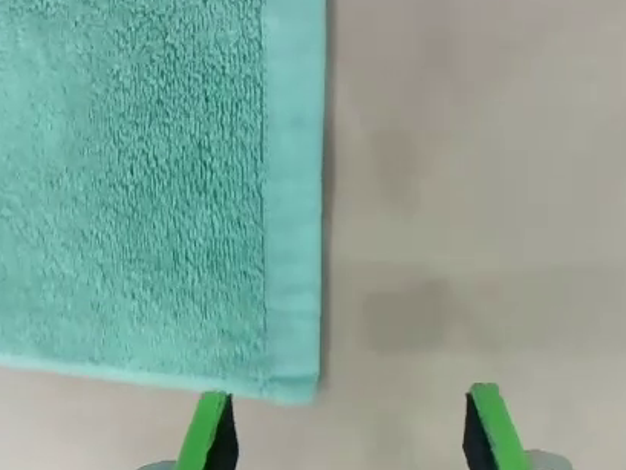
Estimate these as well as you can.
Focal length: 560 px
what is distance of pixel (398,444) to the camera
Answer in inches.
8.2 inches
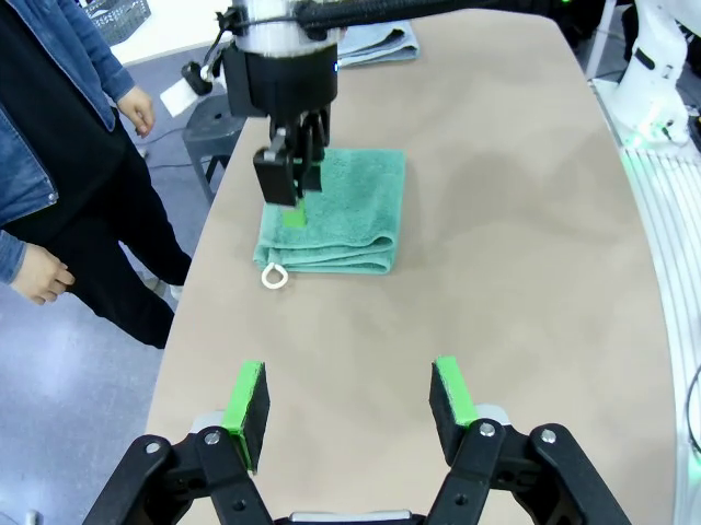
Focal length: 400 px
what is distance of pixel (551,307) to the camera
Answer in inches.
15.8 inches
